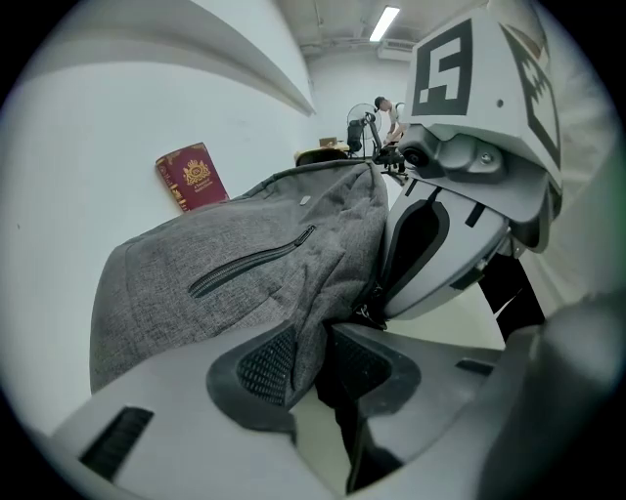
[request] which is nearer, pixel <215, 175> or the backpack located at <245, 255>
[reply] The backpack located at <245, 255> is closer.
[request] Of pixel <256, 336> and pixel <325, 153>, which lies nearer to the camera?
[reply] That's pixel <256, 336>.
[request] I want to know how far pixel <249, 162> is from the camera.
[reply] It's 70 centimetres away.
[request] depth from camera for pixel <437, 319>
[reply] 11 centimetres from the camera.
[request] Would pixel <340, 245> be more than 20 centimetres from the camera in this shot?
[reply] nope
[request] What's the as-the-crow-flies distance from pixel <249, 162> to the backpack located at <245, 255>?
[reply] roughly 80 centimetres
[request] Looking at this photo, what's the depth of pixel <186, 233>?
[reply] Depth: 12 centimetres.
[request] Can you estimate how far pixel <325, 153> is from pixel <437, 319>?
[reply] About 135 centimetres apart.
